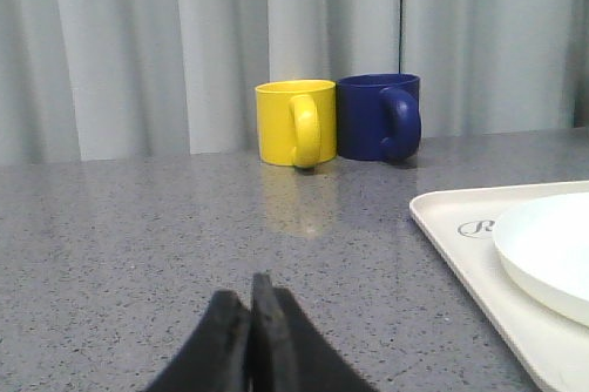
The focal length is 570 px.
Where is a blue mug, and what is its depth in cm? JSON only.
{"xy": [379, 124], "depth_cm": 59.7}
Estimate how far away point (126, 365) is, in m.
0.292
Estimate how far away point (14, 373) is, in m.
0.294
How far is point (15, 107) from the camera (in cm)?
71.5
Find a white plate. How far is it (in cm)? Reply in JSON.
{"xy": [559, 244], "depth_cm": 38.2}
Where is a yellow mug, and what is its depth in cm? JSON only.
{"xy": [296, 109], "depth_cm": 57.9}
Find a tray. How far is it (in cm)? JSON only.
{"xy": [574, 362], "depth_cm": 26.8}
